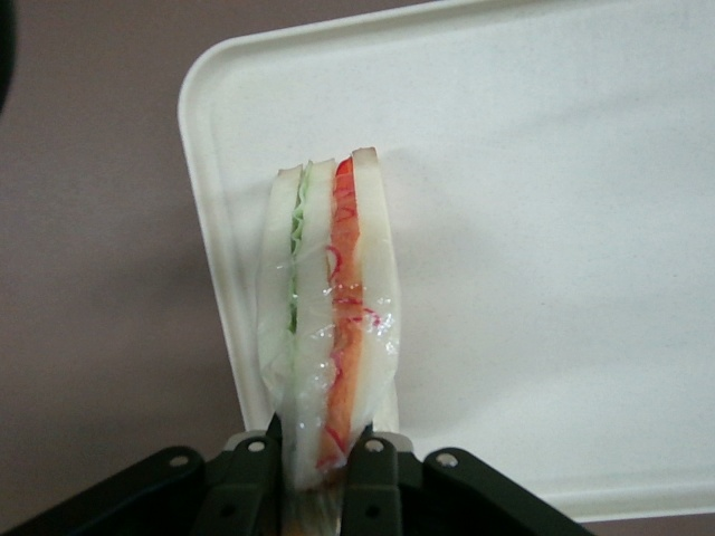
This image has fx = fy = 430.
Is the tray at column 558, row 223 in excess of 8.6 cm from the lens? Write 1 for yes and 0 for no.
1
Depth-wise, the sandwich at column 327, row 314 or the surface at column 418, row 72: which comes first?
The sandwich at column 327, row 314, it seems.
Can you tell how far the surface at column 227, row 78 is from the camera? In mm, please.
208 mm.
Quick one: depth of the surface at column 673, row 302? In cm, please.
It's 21.8 cm away.
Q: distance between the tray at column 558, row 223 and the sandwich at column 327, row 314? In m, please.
About 0.140 m apart.
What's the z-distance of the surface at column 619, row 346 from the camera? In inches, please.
Roughly 8.8 in from the viewpoint.
